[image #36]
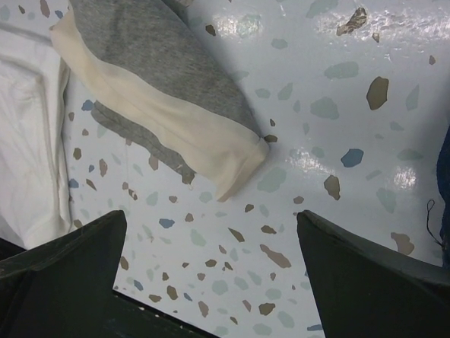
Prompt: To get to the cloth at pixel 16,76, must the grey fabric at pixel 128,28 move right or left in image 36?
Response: left

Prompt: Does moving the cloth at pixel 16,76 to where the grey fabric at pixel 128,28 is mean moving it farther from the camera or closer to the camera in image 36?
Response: closer

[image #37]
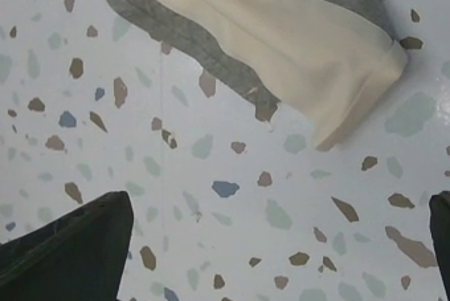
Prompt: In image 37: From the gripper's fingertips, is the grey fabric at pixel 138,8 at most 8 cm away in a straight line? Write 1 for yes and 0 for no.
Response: 0

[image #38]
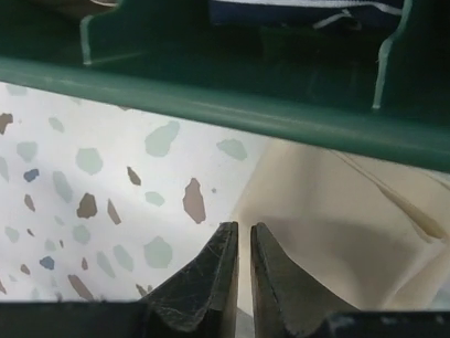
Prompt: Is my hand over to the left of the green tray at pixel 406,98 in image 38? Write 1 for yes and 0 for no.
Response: 1

